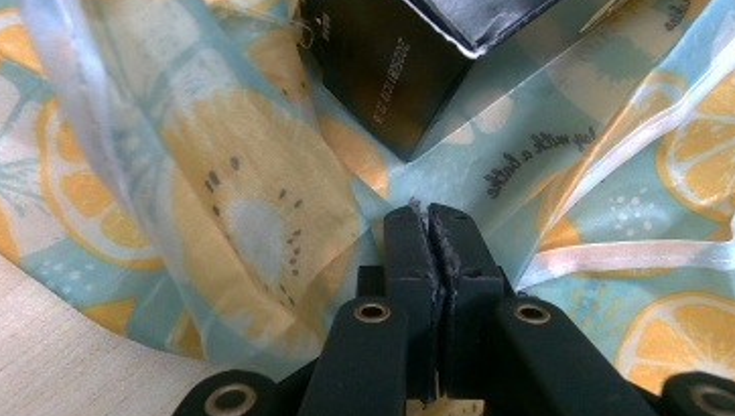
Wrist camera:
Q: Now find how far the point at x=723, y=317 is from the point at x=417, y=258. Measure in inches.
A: 3.2
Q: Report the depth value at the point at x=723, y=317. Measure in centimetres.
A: 10.2
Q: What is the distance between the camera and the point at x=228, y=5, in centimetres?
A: 9.6
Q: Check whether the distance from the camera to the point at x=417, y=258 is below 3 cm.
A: no
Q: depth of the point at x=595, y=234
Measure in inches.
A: 4.0
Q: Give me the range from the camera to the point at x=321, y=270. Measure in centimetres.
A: 8.8
